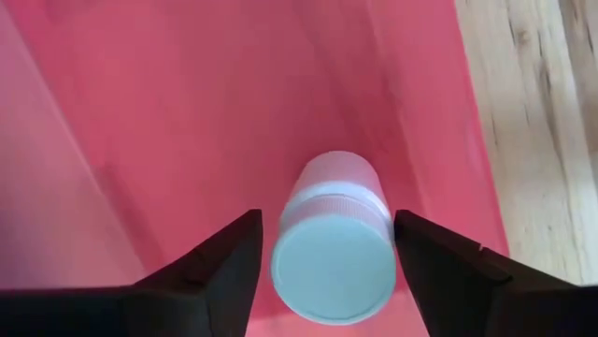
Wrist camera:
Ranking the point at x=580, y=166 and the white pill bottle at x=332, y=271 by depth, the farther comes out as the point at x=580, y=166.
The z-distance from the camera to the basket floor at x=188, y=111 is 0.153 m.
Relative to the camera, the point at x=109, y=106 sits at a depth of 0.158 m.
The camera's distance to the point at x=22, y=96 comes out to 0.152 m.
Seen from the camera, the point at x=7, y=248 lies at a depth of 0.154 m.
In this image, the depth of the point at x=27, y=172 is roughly 0.156 m.
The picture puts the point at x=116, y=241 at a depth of 0.175 m.
